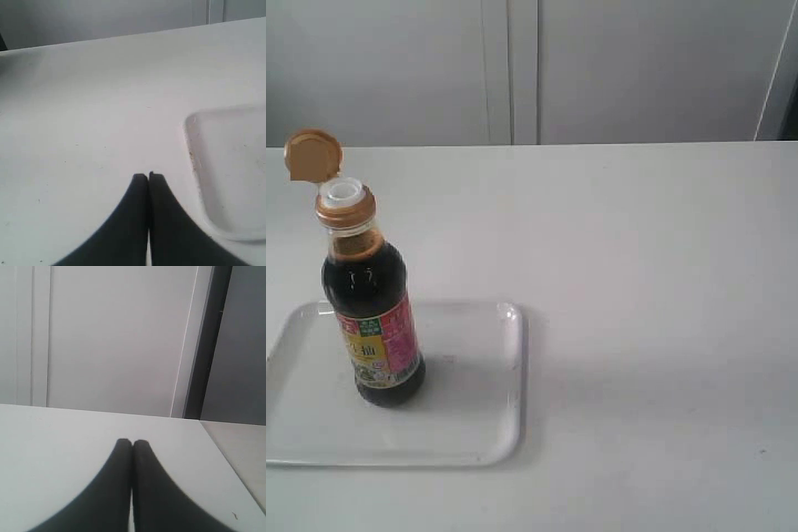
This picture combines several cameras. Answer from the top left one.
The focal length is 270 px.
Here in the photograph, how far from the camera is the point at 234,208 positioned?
10.77 inches

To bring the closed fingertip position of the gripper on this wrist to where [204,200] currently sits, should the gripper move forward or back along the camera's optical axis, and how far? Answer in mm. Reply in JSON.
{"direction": "forward", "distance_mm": 162}

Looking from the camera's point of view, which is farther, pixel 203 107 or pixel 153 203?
pixel 203 107

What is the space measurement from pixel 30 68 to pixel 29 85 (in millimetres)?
82

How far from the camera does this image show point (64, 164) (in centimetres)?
35.5

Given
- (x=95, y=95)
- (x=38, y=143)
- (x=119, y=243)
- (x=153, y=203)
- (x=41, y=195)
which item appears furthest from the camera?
(x=95, y=95)

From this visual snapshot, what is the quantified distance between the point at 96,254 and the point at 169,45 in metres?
0.593

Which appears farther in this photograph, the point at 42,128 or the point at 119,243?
the point at 42,128

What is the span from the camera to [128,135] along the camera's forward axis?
0.380 m

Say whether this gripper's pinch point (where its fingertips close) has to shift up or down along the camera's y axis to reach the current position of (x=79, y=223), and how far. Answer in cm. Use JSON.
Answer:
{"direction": "down", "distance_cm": 6.5}

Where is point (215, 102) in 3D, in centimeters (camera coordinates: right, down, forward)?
(12.8, -4.6, 41.3)

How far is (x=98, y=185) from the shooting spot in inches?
12.61

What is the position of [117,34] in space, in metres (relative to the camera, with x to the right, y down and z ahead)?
(-0.061, -0.396, 1.087)

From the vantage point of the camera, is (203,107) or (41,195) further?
(203,107)

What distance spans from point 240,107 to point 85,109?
240 millimetres

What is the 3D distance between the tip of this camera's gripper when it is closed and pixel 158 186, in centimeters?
1.9

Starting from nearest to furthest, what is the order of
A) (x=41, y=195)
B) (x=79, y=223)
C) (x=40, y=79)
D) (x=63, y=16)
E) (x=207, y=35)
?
(x=79, y=223), (x=41, y=195), (x=40, y=79), (x=207, y=35), (x=63, y=16)

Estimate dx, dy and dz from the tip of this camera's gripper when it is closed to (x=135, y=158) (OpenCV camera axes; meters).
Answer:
(-0.004, 0.005, 0.225)

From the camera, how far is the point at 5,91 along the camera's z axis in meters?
0.531

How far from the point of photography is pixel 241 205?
0.901 ft

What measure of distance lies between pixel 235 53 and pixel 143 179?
50.1 cm

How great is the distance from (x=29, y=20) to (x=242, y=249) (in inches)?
42.60

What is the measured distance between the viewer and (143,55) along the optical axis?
22.86 inches

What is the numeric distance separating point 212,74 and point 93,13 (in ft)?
2.353

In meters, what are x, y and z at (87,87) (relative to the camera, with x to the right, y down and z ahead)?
(-0.084, -0.083, 0.502)

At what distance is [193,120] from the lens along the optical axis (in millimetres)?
383

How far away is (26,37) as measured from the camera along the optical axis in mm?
1094
